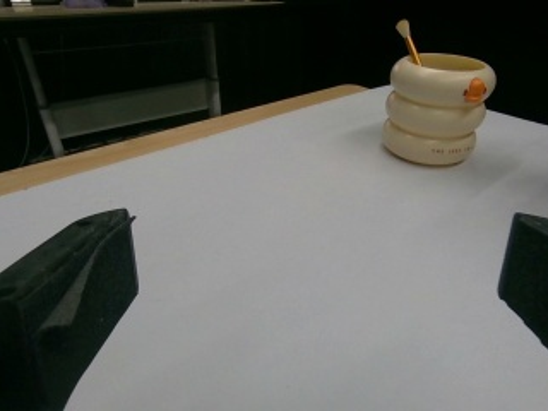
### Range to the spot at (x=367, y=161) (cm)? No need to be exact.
roughly 41 centimetres

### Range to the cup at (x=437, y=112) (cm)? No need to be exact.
roughly 36 centimetres

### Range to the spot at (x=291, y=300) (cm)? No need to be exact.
roughly 24 centimetres

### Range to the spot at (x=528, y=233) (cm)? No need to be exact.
roughly 8 centimetres

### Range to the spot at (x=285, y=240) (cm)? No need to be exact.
roughly 29 centimetres

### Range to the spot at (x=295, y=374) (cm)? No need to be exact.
roughly 20 centimetres

